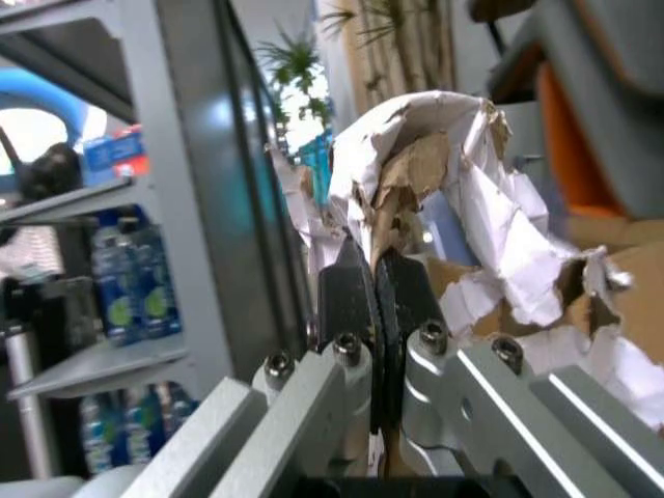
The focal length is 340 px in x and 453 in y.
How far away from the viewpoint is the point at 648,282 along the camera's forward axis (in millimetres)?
451

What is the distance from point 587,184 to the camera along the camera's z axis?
2.999ft

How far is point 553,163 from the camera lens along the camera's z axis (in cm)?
93.3

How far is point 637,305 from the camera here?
44.5 centimetres

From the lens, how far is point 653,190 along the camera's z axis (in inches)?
26.86

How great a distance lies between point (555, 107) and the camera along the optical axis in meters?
0.903

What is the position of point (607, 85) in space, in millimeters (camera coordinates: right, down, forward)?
(623, -278, 735)

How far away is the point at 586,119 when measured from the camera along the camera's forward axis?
74.8cm

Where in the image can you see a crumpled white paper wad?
(425,186)

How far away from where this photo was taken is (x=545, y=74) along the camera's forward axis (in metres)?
0.889

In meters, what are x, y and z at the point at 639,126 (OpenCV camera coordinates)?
(0.670, -0.203, 0.710)
